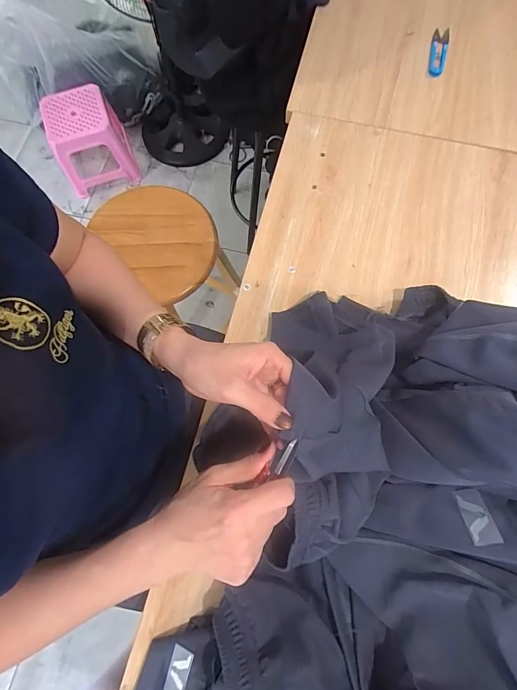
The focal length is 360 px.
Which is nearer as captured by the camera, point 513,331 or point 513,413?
point 513,413

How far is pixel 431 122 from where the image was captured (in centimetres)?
60.9

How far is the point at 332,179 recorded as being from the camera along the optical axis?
58.7cm

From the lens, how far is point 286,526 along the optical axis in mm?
424

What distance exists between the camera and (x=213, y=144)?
1526mm

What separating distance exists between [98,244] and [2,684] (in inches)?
55.29

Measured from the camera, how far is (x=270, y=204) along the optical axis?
1.911ft

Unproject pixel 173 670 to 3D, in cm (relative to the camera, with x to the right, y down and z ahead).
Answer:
(-9.6, 37.0, 40.7)

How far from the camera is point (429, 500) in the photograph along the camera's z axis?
37.9 cm

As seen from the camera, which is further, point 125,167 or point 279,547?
point 125,167

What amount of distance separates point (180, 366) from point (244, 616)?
0.953 feet

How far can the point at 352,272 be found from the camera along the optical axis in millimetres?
554

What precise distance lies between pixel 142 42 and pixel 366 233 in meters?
1.392

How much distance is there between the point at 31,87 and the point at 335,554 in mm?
1753

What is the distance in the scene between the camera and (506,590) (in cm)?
33.5

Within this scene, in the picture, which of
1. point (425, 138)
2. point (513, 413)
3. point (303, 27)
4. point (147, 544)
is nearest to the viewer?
point (147, 544)

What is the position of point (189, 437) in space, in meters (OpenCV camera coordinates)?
(-0.094, 0.126, 0.487)

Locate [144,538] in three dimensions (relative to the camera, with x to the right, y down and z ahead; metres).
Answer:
(-0.092, 0.157, 0.291)

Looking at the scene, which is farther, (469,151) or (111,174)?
(111,174)

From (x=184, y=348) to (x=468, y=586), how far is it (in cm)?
35.4

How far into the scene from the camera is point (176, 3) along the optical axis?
24.23 inches

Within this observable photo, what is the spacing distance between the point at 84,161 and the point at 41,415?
156.7cm

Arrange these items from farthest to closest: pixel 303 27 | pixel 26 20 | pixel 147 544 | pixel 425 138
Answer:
pixel 26 20, pixel 303 27, pixel 425 138, pixel 147 544
